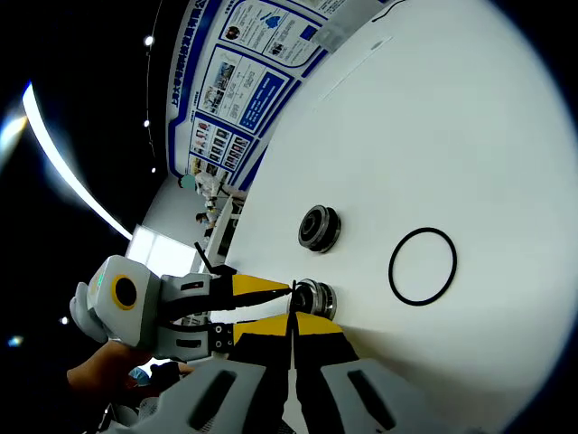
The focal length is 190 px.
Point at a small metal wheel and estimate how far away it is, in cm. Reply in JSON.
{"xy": [320, 230], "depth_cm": 15.9}
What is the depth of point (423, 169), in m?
0.10
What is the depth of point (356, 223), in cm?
15.0
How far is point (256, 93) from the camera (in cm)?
202.1
